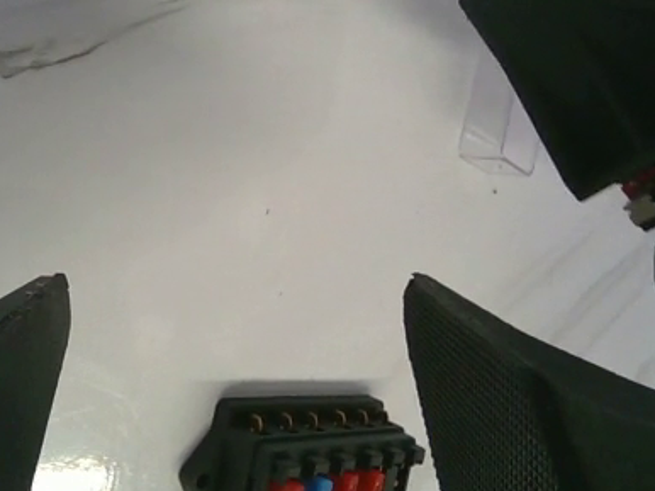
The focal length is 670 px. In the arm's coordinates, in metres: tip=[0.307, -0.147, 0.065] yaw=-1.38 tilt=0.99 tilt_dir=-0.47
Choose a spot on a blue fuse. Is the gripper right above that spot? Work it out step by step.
Blue fuse: pixel (316, 490)
Where the gripper would land: (77, 242)
Error right in the image ≈ 0.064 m
Error up in the image ≈ -0.090 m
Image right, in the arm's axes = (cos(yaw), sin(yaw)) = (cos(-1.38), sin(-1.38)) = (0.190, -0.982)
Image up, in the arm's axes = (-sin(yaw), cos(yaw)) = (0.982, 0.190)
Move = error right × image right + error up × image up = 0.064 × (0.190, -0.982) + (-0.090) × (0.982, 0.190) = (-0.076, -0.080) m
Goal = tip + move = (0.307, -0.147) + (-0.076, -0.080) = (0.231, -0.227) m
Distance to move = √((-0.076)² + (-0.080)²) = 0.110 m
Lined up (within 0.02 m)? 0.110 ≥ 0.02, so no
